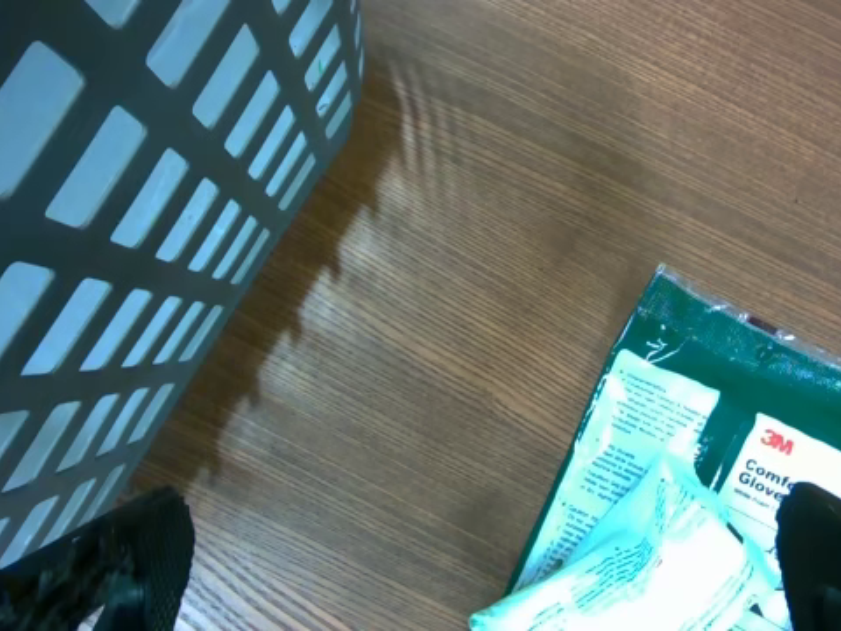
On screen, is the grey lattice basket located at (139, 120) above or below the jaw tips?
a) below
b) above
b) above

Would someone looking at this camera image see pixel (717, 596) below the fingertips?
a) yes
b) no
a) yes

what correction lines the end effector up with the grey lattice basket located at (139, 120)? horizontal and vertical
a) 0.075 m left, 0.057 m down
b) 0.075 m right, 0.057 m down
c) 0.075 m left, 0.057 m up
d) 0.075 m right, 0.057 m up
c) 0.075 m left, 0.057 m up

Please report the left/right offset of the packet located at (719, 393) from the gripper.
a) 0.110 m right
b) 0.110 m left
a) 0.110 m right

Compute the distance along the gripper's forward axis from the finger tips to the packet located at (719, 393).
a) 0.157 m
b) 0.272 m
a) 0.157 m

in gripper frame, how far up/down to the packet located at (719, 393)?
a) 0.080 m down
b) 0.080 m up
a) 0.080 m down

